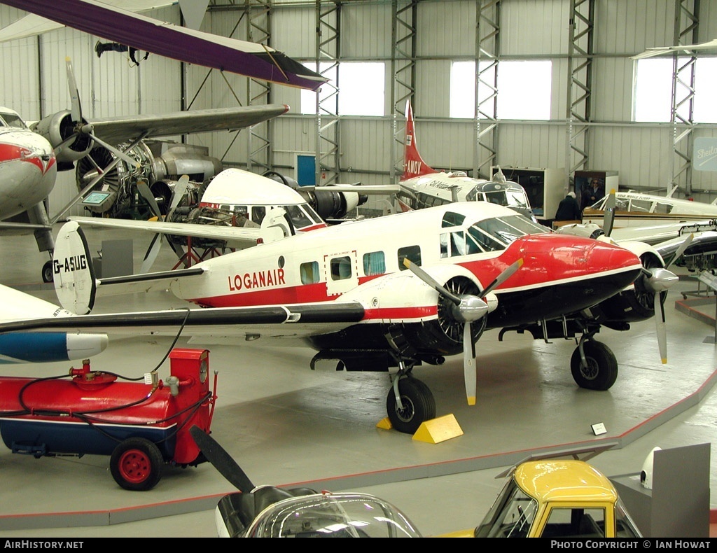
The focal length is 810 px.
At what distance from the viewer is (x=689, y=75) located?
26.2 metres

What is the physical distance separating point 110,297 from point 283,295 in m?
7.68

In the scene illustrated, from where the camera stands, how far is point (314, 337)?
35.8 ft

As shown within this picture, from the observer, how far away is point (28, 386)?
347 inches

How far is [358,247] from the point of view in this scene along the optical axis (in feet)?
37.8

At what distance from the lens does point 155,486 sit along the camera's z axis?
8531 millimetres

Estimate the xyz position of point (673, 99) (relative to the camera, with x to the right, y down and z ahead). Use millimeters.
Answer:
(10185, -5731, 26297)

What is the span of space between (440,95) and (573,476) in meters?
28.2

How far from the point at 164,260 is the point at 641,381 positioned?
15.1 meters

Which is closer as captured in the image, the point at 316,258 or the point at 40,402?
the point at 40,402

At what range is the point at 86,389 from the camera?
28.8 ft

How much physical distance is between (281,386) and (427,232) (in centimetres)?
334

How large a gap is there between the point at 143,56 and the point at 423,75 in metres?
13.7

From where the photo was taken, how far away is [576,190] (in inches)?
1085

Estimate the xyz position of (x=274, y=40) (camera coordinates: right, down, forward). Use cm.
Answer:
(-377, -1065, 3669)

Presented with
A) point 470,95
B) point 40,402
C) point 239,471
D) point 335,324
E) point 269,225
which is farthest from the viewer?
point 470,95

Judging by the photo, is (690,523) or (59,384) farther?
(59,384)

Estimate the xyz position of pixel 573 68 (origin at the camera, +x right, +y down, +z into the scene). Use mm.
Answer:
(7543, -7273, 28531)

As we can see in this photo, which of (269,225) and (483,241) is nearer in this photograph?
(483,241)

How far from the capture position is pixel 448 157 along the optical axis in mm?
32281

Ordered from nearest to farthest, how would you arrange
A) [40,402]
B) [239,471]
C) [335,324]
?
[239,471]
[40,402]
[335,324]

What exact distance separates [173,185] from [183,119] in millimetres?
7486

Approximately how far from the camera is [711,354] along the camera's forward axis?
14328 millimetres
